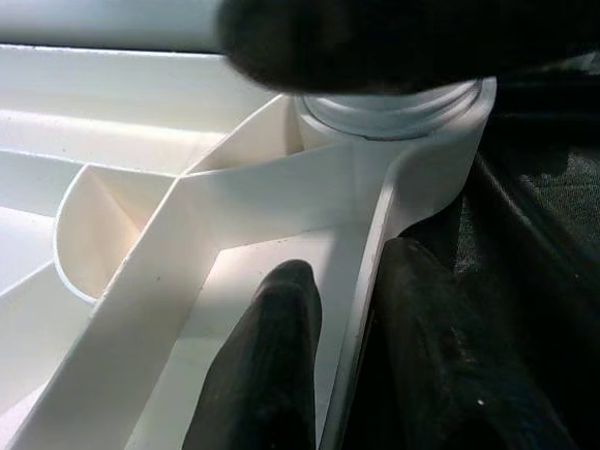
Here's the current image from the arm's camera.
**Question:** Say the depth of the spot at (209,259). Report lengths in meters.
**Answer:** 0.142

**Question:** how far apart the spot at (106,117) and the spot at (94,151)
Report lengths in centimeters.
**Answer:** 2.0

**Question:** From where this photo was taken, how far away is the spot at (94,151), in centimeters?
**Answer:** 19.0

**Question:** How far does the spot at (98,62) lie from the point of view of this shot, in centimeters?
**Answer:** 17.5

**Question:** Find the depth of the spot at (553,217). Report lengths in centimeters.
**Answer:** 11.2

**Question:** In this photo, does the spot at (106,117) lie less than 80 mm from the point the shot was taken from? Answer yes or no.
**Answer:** no

